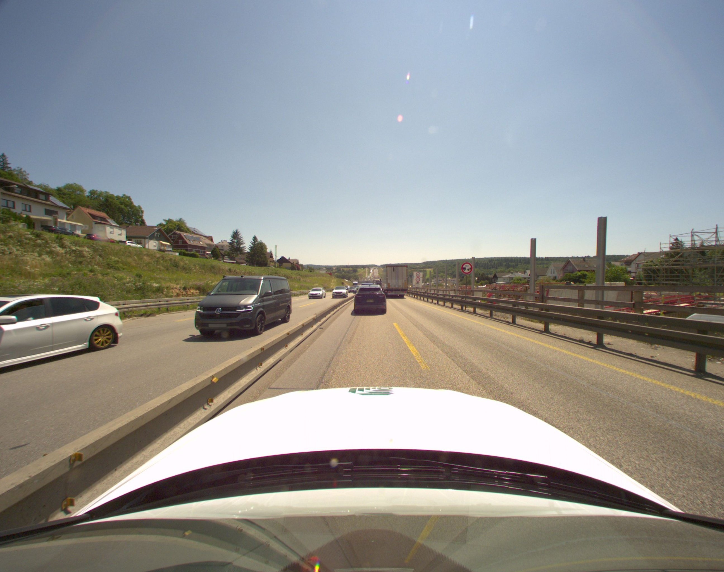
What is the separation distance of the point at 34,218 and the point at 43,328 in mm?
70102

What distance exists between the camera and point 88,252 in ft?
112

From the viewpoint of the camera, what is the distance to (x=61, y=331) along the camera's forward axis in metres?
5.90

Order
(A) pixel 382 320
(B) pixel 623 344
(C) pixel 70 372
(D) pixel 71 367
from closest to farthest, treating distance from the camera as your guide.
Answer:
(C) pixel 70 372 → (D) pixel 71 367 → (B) pixel 623 344 → (A) pixel 382 320

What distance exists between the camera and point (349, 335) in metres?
8.43

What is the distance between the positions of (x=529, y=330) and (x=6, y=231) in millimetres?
43394

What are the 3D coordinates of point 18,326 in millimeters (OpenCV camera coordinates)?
(-6759, 813, 5259)

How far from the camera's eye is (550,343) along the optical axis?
273 inches

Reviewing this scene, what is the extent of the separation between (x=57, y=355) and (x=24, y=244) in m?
33.9

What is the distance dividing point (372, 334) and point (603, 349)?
18.7 feet

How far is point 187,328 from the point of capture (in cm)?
1030

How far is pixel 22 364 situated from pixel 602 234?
18.6m

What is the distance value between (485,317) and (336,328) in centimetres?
706

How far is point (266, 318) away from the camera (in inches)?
373

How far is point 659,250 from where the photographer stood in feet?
119

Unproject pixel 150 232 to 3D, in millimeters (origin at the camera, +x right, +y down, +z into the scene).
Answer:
(-61673, -14522, 77287)

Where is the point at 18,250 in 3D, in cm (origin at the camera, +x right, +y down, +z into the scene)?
(-3187, -306, 2473)

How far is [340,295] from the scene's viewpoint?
36.0m

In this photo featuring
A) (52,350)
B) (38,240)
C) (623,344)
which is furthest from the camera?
(38,240)

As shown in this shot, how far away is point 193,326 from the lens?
10.6 meters

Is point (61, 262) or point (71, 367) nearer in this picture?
point (71, 367)

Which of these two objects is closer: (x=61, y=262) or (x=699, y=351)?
(x=699, y=351)

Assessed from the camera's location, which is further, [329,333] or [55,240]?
[55,240]
